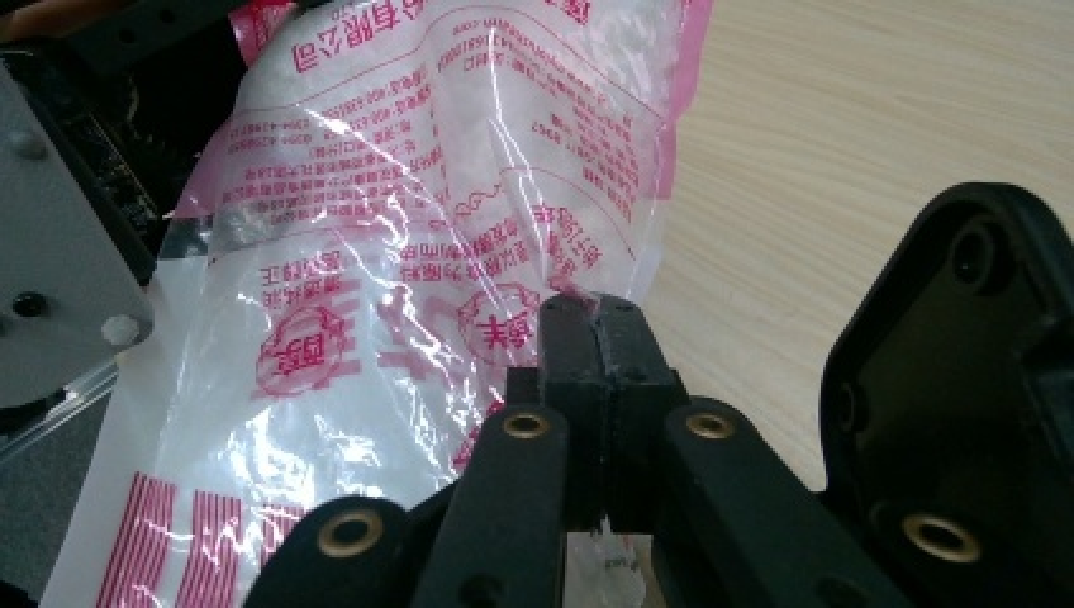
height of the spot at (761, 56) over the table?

0.000 meters

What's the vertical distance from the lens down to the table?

0.221 meters

